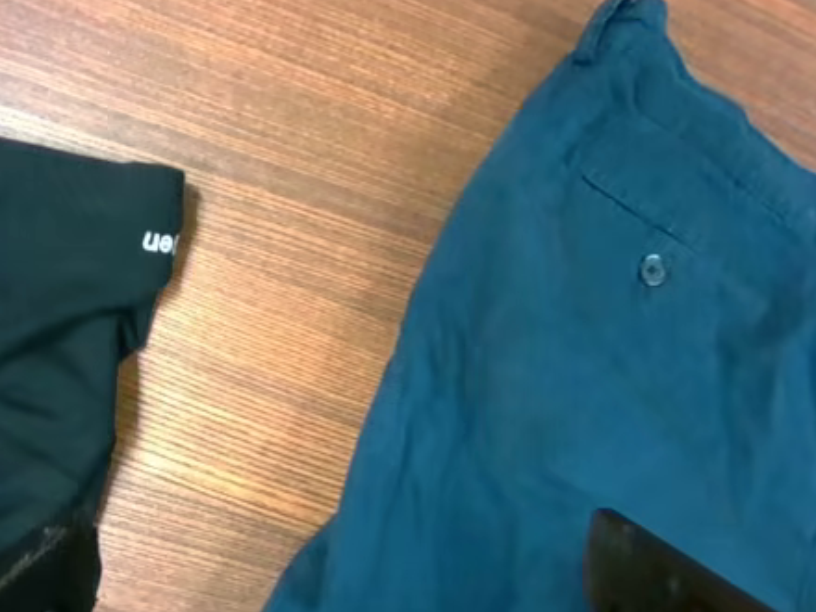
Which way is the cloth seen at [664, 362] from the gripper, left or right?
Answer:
The cloth seen at [664, 362] is positioned to the gripper's right.
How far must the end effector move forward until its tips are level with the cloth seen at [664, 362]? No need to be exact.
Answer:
Depth-wise, along the approach, the cloth seen at [664, 362] lies in front of the fingers by 18 centimeters.
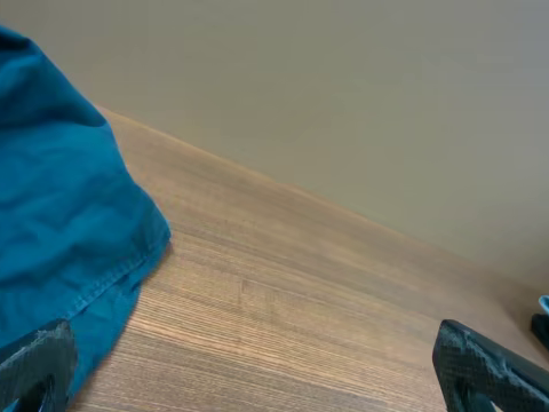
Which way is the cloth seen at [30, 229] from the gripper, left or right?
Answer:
The cloth seen at [30, 229] is positioned to the gripper's left.
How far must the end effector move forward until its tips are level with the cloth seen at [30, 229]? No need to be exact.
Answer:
Depth-wise, along the approach, the cloth seen at [30, 229] lies in front of the fingers by 15 centimeters.
